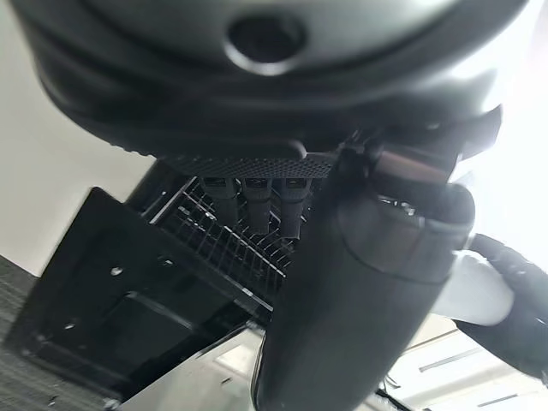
The spot at pixel x=535, y=348 sits 250 mm from the camera.
The range from the camera to the spot at pixel x=307, y=372 is 82 mm.
Of the spot at pixel x=472, y=318 and the spot at pixel x=337, y=392, the lower depth value goes to the spot at pixel x=337, y=392.
Of the spot at pixel x=356, y=368 and the spot at pixel x=402, y=122, nearest the camera position is the spot at pixel x=402, y=122.
The depth of the spot at pixel x=308, y=292 is 73 mm.
